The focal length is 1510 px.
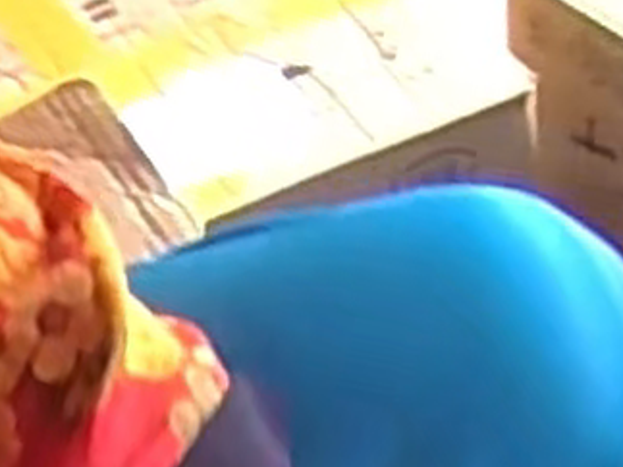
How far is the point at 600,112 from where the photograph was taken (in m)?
0.95

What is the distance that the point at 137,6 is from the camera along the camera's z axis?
0.96 meters

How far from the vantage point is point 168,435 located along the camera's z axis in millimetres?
283

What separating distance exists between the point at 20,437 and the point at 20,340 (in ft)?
0.06

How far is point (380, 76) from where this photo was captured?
2.932 ft

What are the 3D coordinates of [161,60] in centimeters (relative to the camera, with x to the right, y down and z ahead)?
(-8.9, -10.2, 90.9)

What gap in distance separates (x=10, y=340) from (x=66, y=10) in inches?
27.30

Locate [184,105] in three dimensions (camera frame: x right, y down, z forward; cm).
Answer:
(-7.5, -7.6, 90.4)

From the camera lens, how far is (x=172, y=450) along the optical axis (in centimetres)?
28.2

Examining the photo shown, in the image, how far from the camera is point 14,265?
0.986 ft

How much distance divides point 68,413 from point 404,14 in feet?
2.08

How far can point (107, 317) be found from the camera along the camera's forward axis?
287 millimetres

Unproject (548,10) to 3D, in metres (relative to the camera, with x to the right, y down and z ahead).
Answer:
(0.144, -0.136, 0.915)

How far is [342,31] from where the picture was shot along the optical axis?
90.6 cm

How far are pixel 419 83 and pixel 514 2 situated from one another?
121 mm

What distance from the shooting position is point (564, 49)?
92.8 cm
